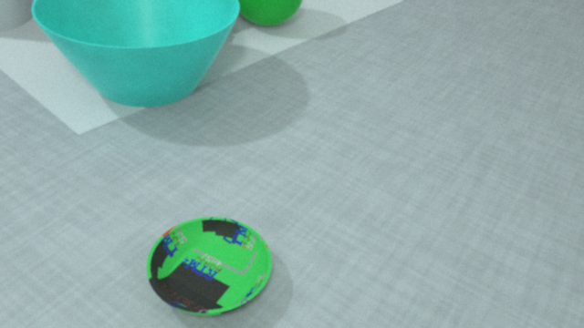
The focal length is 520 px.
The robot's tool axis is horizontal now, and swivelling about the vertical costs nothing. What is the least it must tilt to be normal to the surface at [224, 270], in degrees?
approximately 90°
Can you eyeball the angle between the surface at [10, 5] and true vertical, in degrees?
approximately 7°
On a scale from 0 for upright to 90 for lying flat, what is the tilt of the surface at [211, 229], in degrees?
approximately 35°
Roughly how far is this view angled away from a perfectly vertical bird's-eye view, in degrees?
approximately 51°
